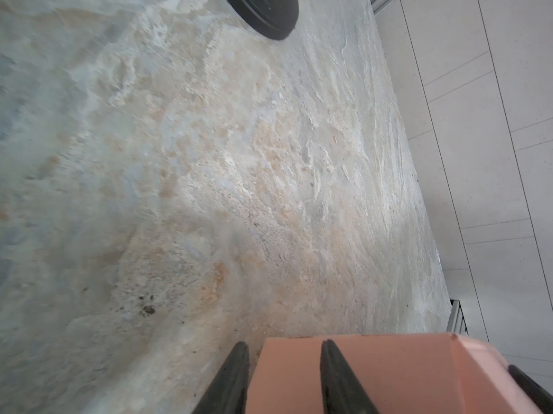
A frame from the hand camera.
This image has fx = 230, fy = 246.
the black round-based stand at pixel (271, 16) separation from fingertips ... 27 centimetres
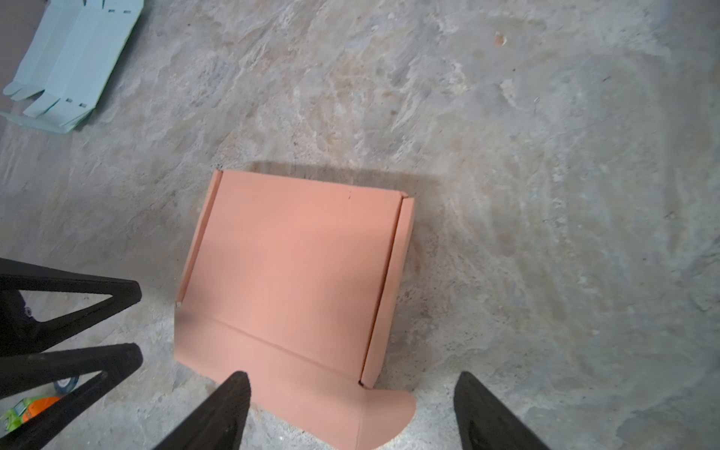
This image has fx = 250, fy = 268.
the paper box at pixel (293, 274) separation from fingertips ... 8 centimetres
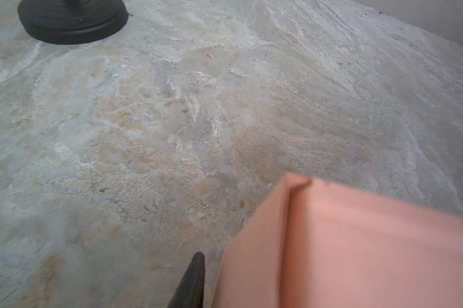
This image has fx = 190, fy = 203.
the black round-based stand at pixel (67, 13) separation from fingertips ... 29 centimetres
